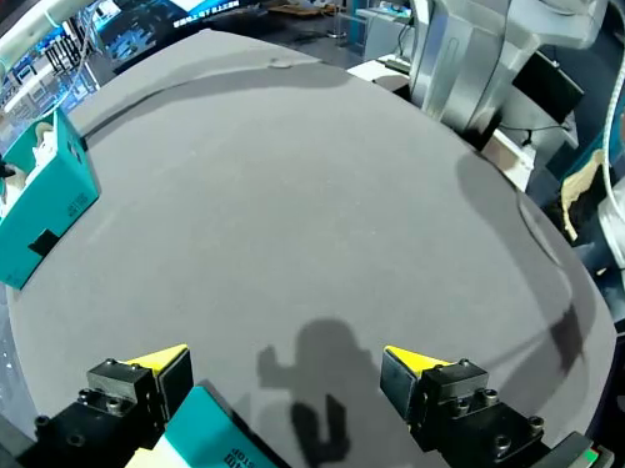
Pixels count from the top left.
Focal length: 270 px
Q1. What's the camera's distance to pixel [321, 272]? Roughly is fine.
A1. 0.33m

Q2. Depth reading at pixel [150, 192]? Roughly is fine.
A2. 0.38m

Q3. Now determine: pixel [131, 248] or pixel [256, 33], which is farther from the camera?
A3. pixel [256, 33]

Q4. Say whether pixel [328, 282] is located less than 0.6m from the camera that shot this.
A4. yes

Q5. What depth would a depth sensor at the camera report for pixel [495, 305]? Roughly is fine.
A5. 0.31m

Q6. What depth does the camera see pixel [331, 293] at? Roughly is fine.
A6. 0.31m

